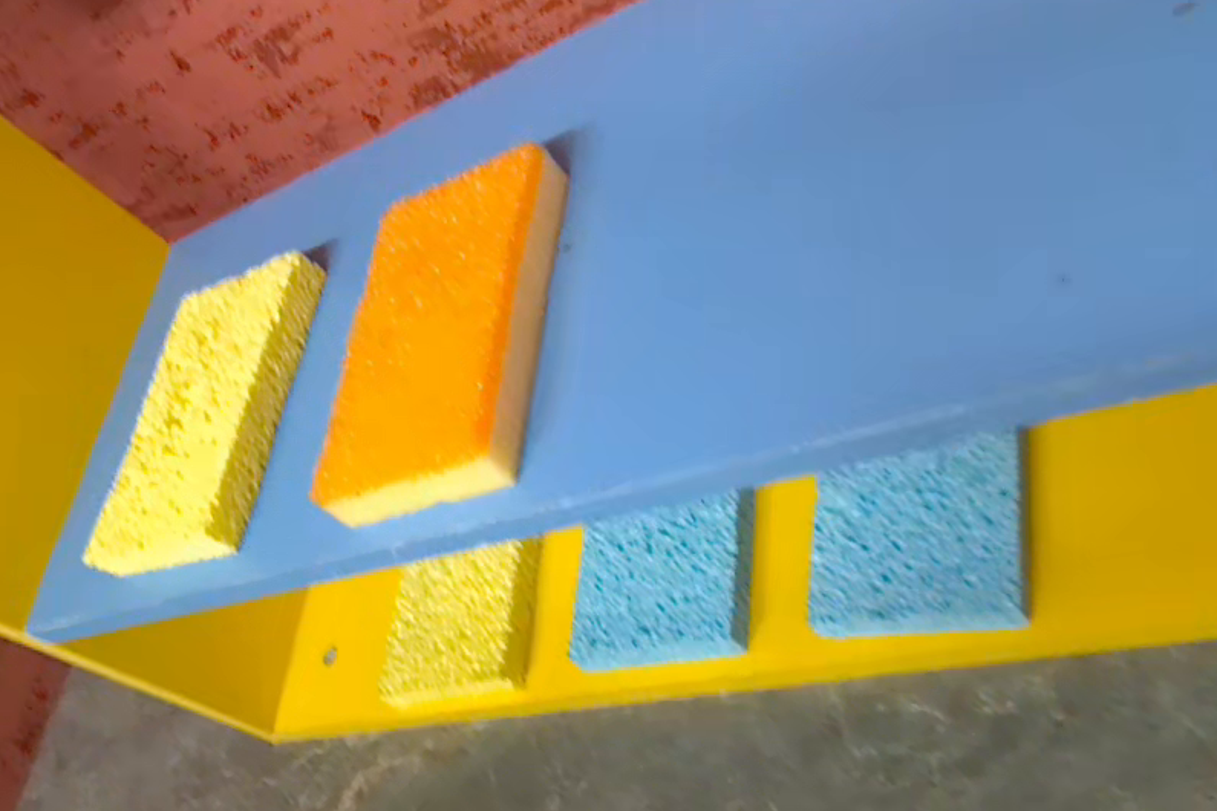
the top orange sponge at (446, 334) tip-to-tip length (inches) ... 4.6
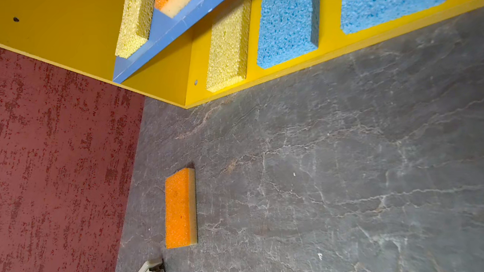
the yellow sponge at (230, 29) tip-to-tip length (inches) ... 4.5
